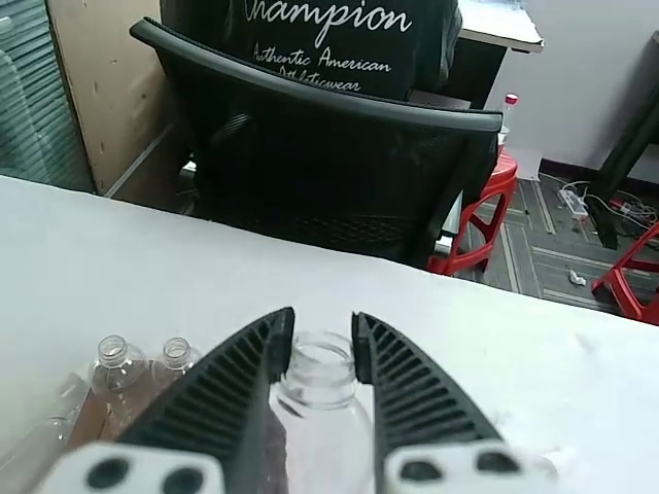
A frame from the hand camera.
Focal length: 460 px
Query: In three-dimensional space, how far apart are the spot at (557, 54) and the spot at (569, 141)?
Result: Approximately 0.46 metres.
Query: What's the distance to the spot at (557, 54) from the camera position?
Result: About 2.04 metres from the camera.
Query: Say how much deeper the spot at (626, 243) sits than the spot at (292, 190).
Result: Roughly 1.31 metres farther from the camera.
